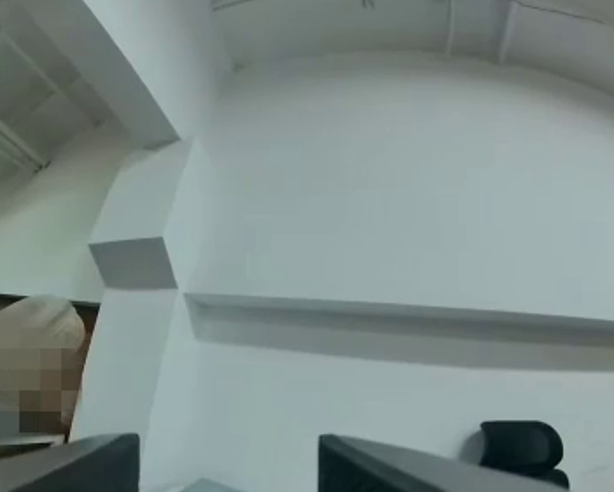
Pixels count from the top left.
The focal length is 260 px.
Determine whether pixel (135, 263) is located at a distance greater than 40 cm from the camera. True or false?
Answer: True.
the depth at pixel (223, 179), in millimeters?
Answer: Somewhere near 1175 mm.
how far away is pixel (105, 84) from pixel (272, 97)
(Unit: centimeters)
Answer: It's about 89.9 cm.
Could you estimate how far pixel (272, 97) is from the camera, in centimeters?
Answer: I'd say 149.1 cm.
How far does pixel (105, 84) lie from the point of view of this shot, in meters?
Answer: That's 0.815 m.
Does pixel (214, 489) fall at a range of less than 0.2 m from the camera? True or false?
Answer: False.
